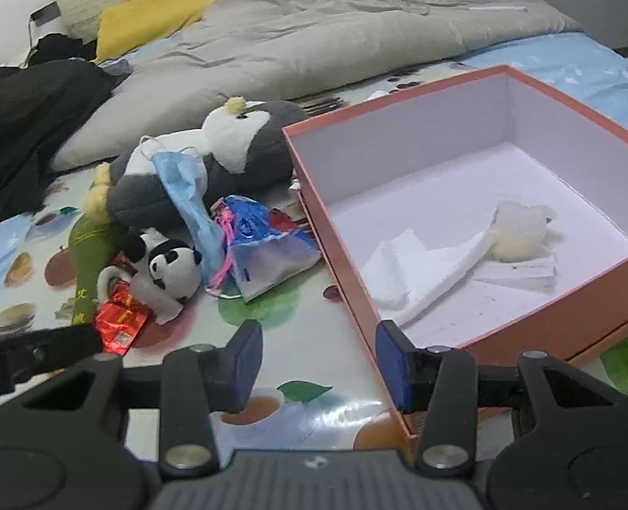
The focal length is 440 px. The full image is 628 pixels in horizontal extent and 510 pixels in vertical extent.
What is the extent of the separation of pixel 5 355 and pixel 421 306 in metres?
0.340

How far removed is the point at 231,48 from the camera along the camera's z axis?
93.5 cm

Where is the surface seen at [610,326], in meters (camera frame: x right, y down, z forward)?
(0.231, 0.060, 0.284)

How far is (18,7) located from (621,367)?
8.604 feet

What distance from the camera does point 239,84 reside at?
2.478 feet

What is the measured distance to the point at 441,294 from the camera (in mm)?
403

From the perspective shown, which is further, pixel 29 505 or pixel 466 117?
pixel 466 117

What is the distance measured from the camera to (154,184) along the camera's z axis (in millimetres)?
518

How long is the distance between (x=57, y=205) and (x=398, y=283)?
0.659 metres

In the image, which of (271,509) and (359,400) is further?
(359,400)

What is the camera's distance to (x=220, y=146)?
551mm

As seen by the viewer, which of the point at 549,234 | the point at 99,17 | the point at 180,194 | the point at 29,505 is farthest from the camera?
the point at 99,17

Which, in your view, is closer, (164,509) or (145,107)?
(164,509)

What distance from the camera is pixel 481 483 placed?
0.174 feet

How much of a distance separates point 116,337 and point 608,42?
2.456m

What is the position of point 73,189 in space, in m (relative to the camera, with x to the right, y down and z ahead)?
(-0.471, -0.122, 0.760)

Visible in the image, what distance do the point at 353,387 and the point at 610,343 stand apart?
22.5 centimetres

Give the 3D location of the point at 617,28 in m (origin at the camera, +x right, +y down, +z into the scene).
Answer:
(1.590, -1.150, 1.655)

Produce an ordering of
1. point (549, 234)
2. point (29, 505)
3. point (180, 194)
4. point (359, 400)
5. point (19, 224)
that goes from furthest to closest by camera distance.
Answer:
point (19, 224) → point (180, 194) → point (549, 234) → point (359, 400) → point (29, 505)

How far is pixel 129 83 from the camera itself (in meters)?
1.007

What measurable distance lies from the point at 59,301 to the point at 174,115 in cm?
40.4

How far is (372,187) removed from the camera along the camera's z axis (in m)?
0.559

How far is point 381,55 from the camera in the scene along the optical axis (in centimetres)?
76.7
